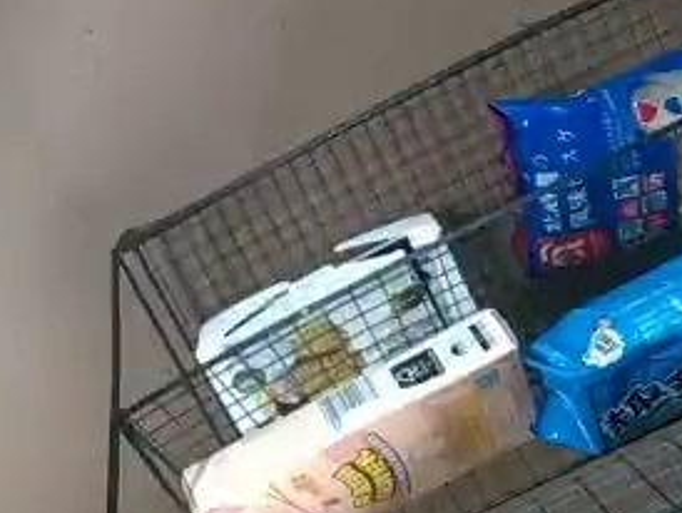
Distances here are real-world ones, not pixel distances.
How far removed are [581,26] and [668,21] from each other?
0.166 feet

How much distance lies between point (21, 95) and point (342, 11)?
0.199 metres

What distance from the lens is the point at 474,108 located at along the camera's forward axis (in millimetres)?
587

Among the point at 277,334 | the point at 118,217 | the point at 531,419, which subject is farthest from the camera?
the point at 118,217

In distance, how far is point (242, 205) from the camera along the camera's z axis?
585 millimetres

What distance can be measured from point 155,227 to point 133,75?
9.2 cm

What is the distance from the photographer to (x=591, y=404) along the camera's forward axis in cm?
42.1

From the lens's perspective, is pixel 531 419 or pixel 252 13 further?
pixel 252 13

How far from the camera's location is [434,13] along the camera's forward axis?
0.577m

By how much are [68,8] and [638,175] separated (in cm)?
33.8

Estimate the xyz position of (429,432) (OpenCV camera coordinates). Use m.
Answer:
(0.037, 0.076, 0.423)

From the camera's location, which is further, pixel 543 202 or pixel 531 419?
pixel 543 202

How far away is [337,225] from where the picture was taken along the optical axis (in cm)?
59.1

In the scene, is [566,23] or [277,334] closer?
[277,334]

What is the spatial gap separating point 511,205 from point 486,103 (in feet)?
0.218

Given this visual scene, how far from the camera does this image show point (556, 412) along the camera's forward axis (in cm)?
44.2

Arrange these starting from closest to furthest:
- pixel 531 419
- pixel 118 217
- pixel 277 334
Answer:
pixel 531 419 → pixel 277 334 → pixel 118 217

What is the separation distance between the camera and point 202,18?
1.855ft

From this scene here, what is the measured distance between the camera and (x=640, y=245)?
567 millimetres

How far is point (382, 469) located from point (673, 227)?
0.240m

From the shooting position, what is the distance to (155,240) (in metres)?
0.583

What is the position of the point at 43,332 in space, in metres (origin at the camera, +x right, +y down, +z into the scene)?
(-0.187, 0.048, 0.588)

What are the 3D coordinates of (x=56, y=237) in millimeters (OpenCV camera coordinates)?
(-176, -12, 579)
